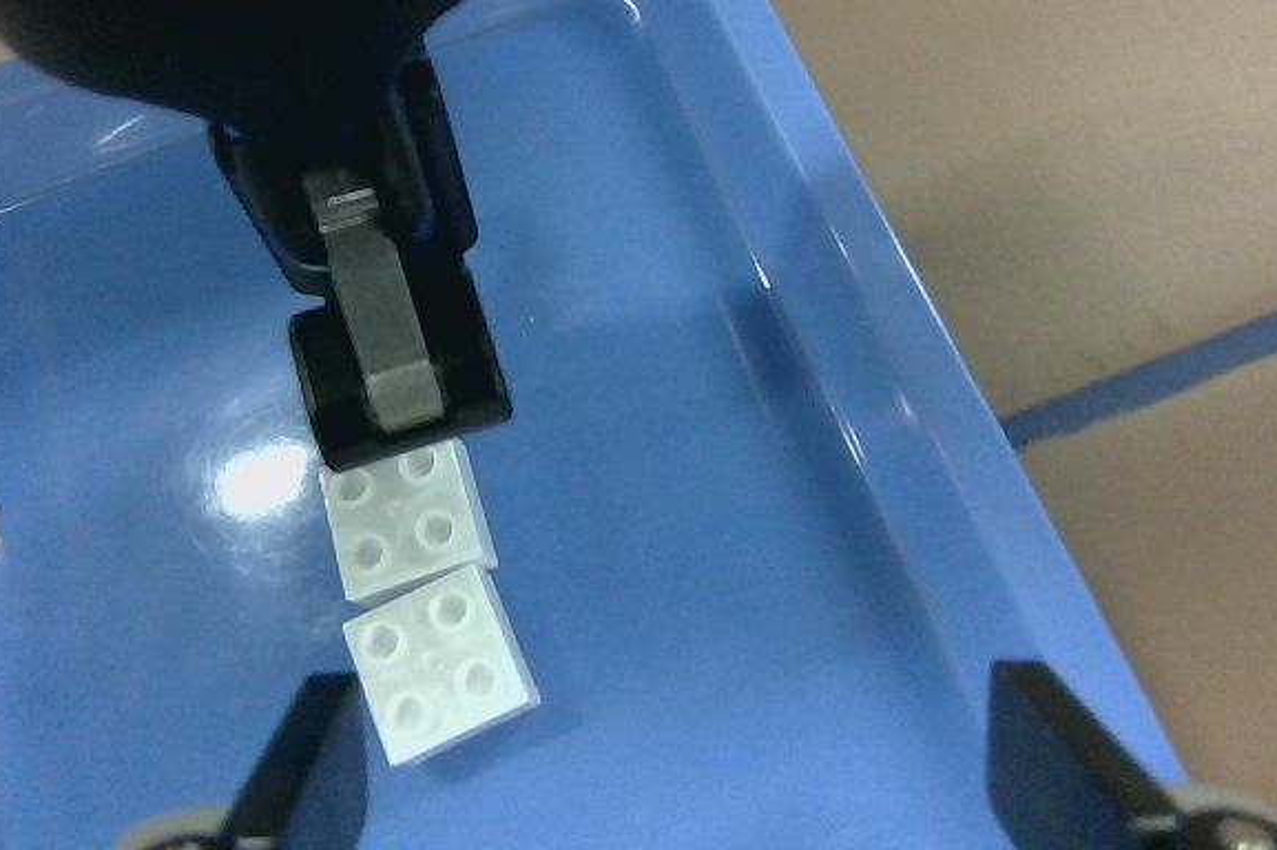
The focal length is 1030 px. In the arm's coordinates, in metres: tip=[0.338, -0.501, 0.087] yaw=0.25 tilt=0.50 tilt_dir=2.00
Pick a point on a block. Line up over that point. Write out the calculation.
Block: pixel (439, 660)
Going straight down, the gripper lands at: (684, 702)
Gap right in the picture ≈ -0.051 m
Gap up in the picture ≈ 0.010 m
Picture right, in the arm's axes = (cos(yaw), sin(yaw)) = (cos(0.25), sin(0.25)) = (0.969, 0.247)
Picture up, in the arm's axes = (-sin(yaw), cos(yaw)) = (-0.247, 0.969)
Move = gap right × picture right + gap up × picture up = -0.051 × (0.969, 0.247) + 0.010 × (-0.247, 0.969) = (-0.052, -0.003) m
Goal = tip + move = (0.338, -0.501) + (-0.052, -0.003) = (0.286, -0.504) m
Distance to move = √((-0.052)² + (-0.003)²) = 0.052 m
Lined up to begin with (within 0.02 m)? 0.052 ≥ 0.02, so no
